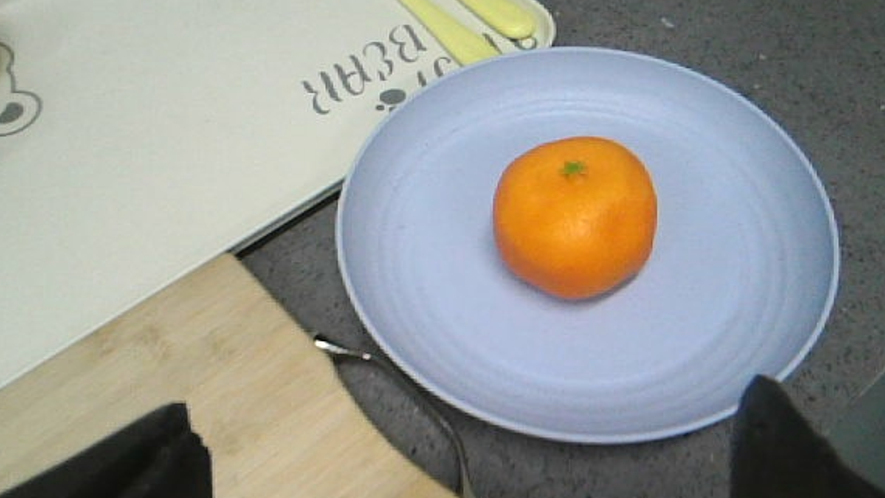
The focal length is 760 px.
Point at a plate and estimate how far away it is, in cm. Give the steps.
Location: (738, 273)
Edge pixels: (337, 228), (838, 262)
Apparent size = √((838 - 337)² + (262 - 228)²) = 502 px
True size ≈ 22.0 cm
Distance from the camera = focal length · true size / apparent size = 760 · 22.0 / 502 = 33.3 cm
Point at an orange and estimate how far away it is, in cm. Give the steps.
Location: (575, 219)
Edge pixels: (493, 217), (656, 217)
Apparent size = 656 - 493 = 163 px
True size ≈ 7.0 cm
Distance from the camera = focal length · true size / apparent size = 760 · 7.0 / 163 = 32.6 cm
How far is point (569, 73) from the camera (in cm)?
40.8
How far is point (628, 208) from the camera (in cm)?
31.6
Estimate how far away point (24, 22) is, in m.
0.464
